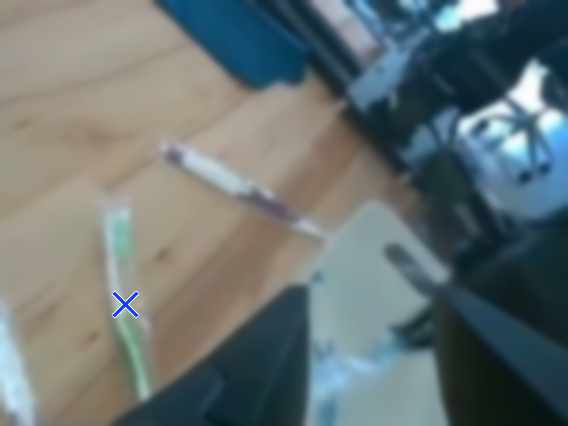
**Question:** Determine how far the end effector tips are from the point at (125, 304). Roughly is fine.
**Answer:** 27 cm, roughly.

